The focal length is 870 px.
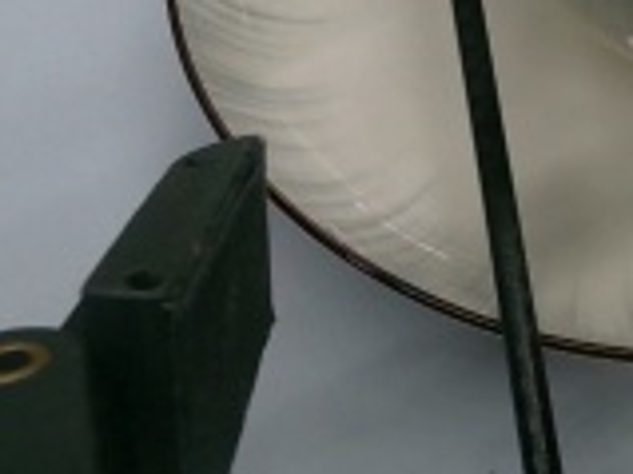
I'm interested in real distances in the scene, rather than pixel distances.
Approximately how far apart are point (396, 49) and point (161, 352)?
0.383ft

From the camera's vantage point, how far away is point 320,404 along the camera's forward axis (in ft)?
0.51

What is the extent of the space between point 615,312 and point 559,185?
30mm

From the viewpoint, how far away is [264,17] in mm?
173

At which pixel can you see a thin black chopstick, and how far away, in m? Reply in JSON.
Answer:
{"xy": [503, 252], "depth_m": 0.124}

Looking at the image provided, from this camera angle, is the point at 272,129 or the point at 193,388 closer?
the point at 193,388

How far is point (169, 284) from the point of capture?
0.243ft

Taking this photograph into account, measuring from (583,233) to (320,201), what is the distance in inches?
1.85

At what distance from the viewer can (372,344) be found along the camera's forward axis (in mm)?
158

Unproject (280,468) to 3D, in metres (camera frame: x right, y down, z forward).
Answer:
(-0.006, 0.039, 0.152)

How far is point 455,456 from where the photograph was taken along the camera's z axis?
14.8 centimetres

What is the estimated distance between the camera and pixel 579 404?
147 millimetres

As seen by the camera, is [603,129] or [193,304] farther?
[603,129]

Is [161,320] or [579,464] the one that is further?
[579,464]

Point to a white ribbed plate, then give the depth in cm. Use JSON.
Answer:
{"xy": [348, 53], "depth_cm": 17.5}

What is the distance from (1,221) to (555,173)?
0.11 meters

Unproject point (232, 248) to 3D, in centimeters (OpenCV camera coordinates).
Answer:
(-0.8, 0.1, 8.7)

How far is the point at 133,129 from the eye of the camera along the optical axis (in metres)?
0.19

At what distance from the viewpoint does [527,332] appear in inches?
4.71
